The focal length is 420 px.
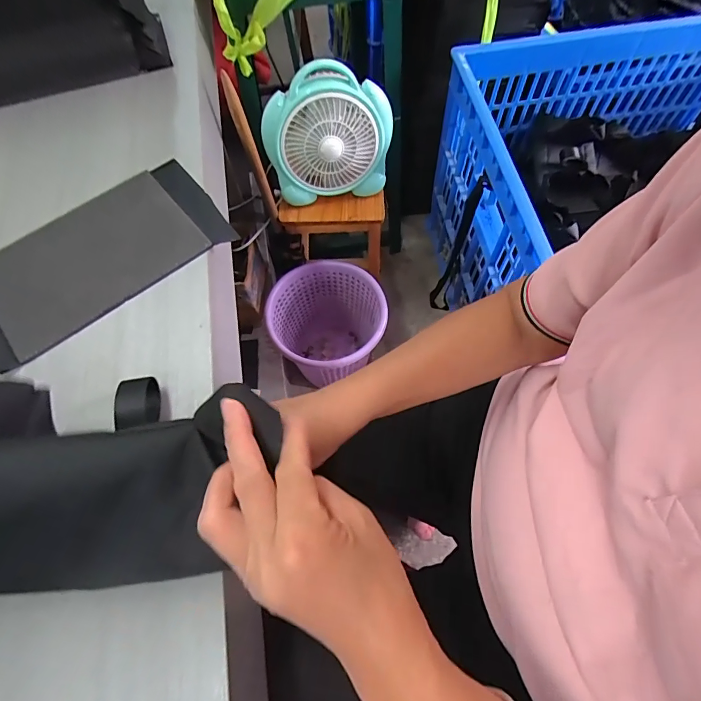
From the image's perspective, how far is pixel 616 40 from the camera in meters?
0.861

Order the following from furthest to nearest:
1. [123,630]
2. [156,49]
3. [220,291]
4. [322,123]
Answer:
[322,123]
[156,49]
[220,291]
[123,630]

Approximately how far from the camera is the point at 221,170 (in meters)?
0.686

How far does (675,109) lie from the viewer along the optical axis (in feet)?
3.335

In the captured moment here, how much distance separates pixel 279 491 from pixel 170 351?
254 mm

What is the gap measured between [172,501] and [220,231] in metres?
0.315

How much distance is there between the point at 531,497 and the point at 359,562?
181 millimetres

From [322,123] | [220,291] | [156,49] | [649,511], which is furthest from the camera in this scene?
[322,123]

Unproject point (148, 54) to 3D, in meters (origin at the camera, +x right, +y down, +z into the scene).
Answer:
(-0.280, -0.410, 0.576)

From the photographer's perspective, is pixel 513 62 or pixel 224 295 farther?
pixel 513 62

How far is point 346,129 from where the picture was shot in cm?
75.4

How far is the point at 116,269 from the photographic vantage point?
452 mm

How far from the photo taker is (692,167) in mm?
212

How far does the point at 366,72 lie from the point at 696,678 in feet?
5.905

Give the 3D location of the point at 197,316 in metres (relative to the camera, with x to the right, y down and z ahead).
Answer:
(-0.156, -0.035, 0.425)

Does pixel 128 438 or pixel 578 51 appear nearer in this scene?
pixel 128 438

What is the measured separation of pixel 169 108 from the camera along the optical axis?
60.3 centimetres

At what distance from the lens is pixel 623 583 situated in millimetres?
247

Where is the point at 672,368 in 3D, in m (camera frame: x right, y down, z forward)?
(0.170, 0.010, 0.219)

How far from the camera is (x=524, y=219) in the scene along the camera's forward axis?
2.143 feet

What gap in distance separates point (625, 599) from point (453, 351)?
201mm

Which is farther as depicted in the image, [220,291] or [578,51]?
[578,51]

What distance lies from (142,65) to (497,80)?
2.257 ft
